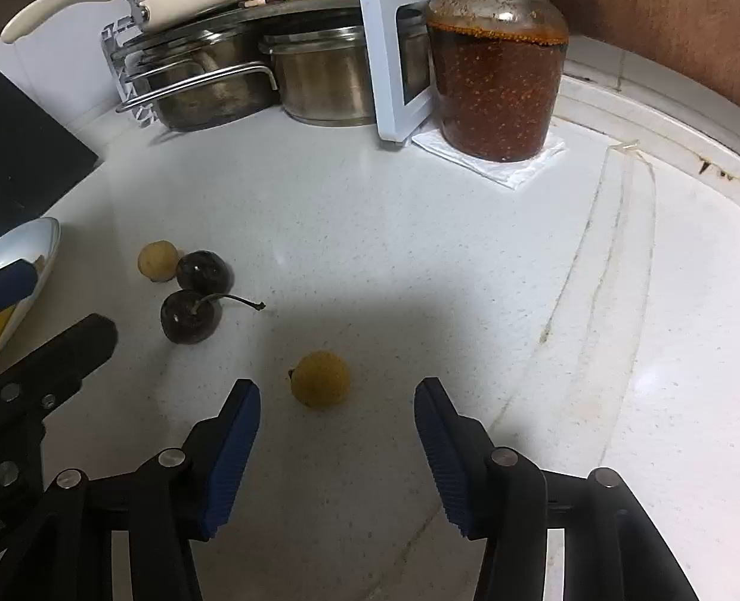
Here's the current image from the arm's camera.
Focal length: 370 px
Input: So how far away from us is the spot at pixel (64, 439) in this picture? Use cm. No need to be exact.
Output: 14 cm.
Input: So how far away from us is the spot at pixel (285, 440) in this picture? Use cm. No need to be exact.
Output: 14 cm.
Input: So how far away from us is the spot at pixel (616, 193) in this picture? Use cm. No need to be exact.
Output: 22 cm.
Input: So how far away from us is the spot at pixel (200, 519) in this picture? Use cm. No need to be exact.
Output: 6 cm.
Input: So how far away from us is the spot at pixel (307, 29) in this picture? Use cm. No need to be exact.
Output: 23 cm.
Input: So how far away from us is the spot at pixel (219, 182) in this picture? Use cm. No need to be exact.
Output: 27 cm.
